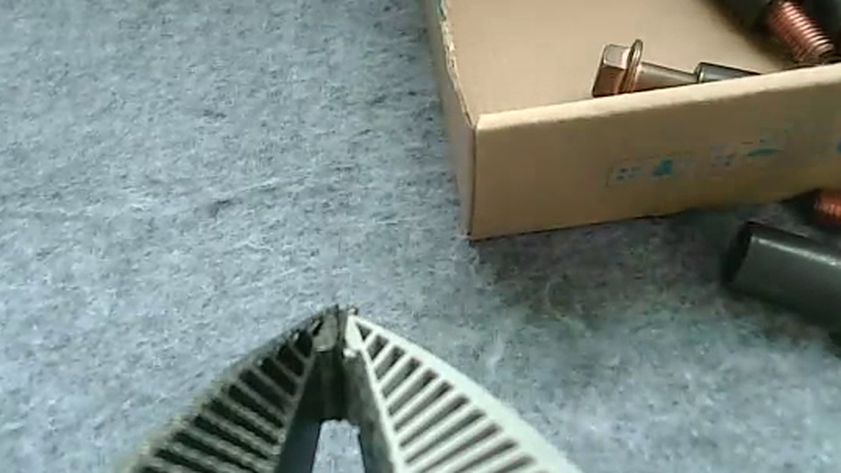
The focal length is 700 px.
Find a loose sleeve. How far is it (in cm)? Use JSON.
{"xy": [807, 272], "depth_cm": 16.3}
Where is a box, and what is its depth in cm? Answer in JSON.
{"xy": [635, 155], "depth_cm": 15.9}
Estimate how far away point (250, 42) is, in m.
0.24
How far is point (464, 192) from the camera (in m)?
0.18
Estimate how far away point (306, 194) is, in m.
0.20
